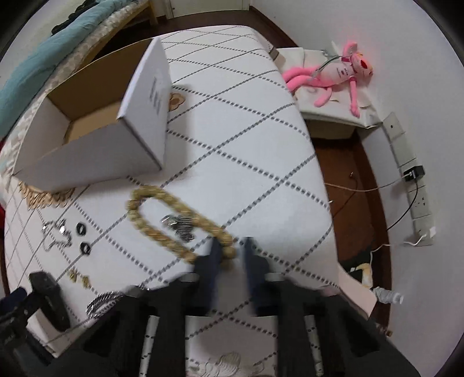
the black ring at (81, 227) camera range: 13 cm
